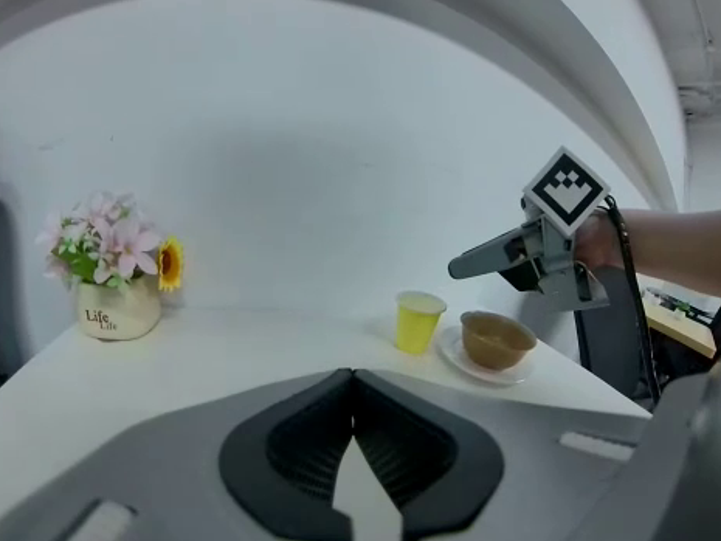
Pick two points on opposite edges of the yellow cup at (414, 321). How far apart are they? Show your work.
Physical size ~ 5.7 cm
Edge pixels: (397, 314), (434, 330)
Apparent size = sqrt((434 - 397)**2 + (330 - 314)**2) = 40 px
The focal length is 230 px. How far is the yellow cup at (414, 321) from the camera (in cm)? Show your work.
Distance from the camera = focal length * physical size / apparent size = 230 * 5.7 / 40 = 32.8 cm
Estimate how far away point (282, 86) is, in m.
0.32
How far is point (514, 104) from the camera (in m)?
0.43
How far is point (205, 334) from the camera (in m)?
0.30
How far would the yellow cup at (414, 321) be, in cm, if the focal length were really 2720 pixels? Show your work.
Distance from the camera = focal length * physical size / apparent size = 2720 * 5.7 / 40 = 387.6 cm
